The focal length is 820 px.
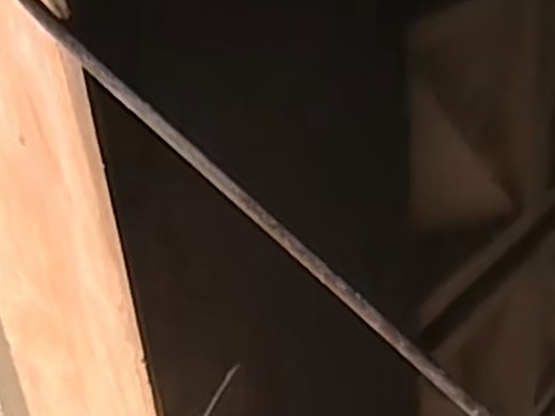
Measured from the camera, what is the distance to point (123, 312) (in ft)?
1.008

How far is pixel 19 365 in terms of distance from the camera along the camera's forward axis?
38.4 cm

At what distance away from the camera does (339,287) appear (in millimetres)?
260

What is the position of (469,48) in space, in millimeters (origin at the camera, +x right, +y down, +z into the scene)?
(124, -100, 524)

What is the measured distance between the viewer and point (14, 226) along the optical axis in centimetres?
33.6

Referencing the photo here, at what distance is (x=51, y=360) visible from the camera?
0.363 m

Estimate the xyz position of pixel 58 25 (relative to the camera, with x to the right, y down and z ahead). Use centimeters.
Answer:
(-6.3, -5.3, 26.0)

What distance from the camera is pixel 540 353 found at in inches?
28.71

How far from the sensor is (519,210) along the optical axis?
614mm

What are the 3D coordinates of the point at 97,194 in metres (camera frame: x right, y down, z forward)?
(-0.058, -0.004, 0.286)

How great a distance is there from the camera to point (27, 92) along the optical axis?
0.294m

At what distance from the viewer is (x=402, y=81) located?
0.438 m
